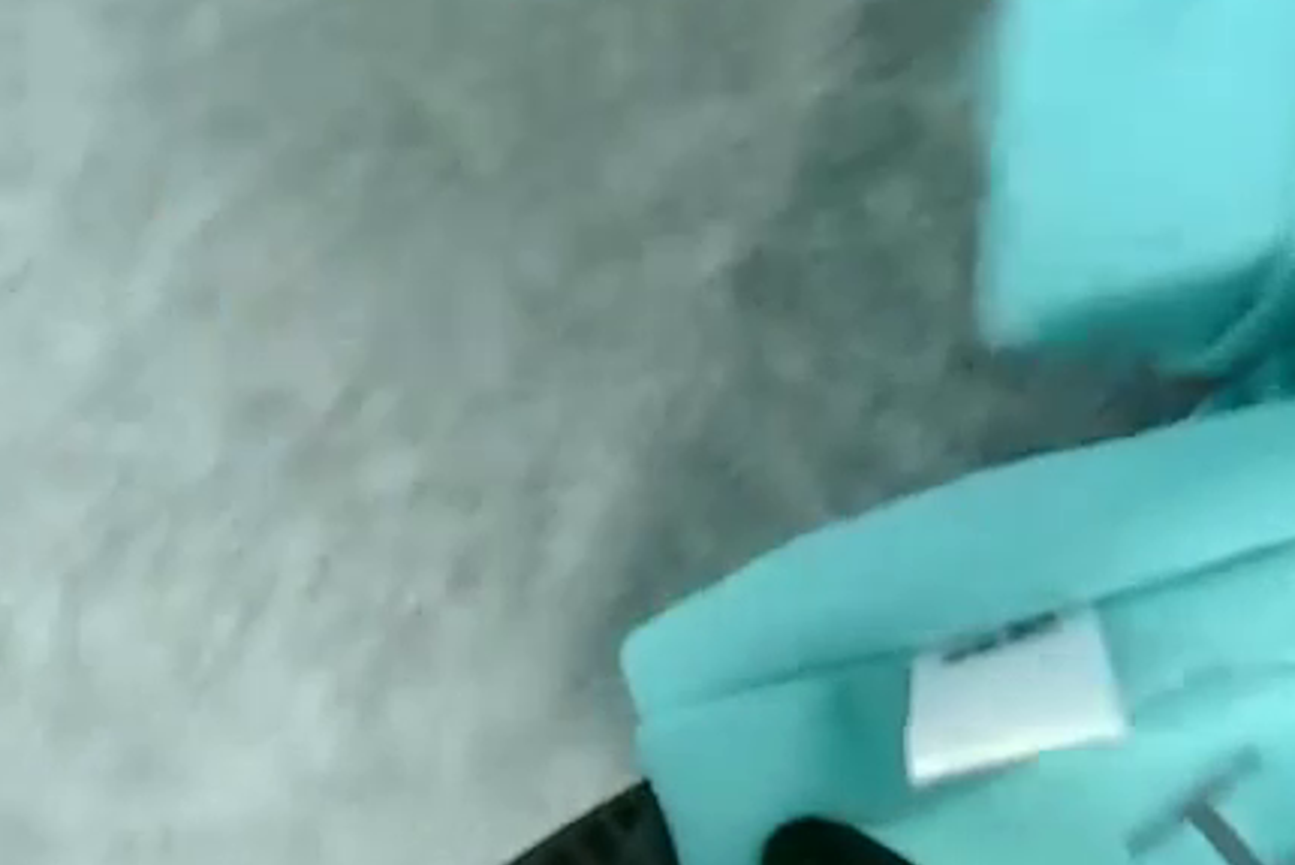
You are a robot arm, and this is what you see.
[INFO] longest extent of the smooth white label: 0.020m
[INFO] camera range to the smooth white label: 0.127m
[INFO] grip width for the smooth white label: 0.011m
